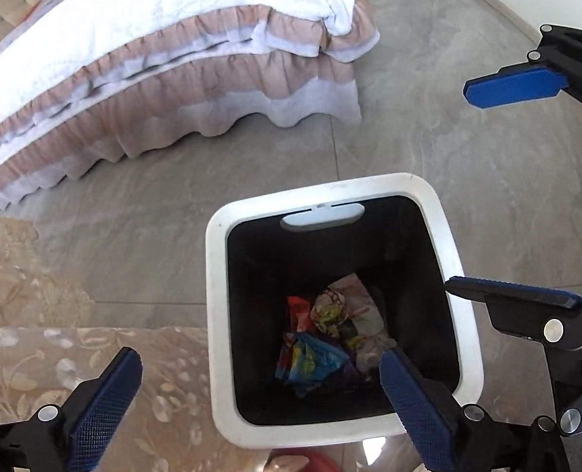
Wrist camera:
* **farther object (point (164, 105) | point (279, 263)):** Point (164, 105).
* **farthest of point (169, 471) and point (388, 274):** Point (388, 274).
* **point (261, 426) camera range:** 17.9 cm.
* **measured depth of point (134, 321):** 53.8 cm.
